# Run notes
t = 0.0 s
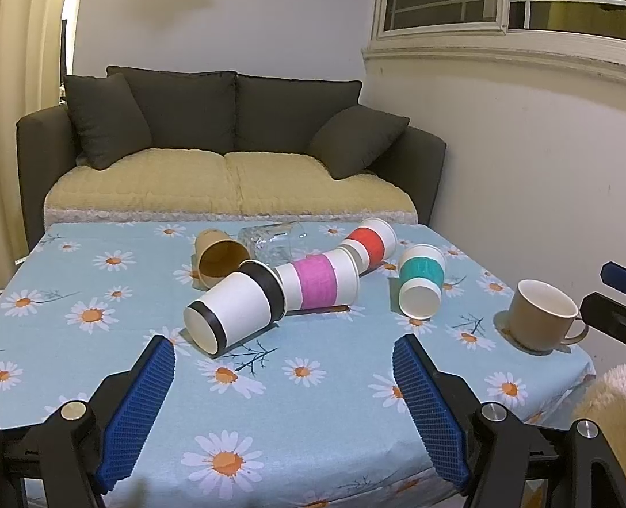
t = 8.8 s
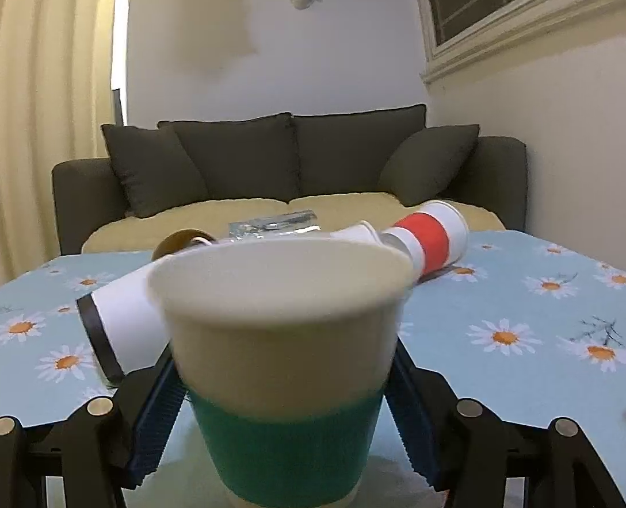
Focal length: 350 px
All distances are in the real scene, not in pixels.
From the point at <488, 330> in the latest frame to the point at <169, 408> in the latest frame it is 0.222 metres.
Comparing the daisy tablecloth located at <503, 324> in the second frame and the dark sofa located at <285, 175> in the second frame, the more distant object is the dark sofa.
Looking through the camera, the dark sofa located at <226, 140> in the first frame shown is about 1.361 metres away.
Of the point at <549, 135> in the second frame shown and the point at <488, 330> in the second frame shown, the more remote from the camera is the point at <549, 135> in the second frame shown.
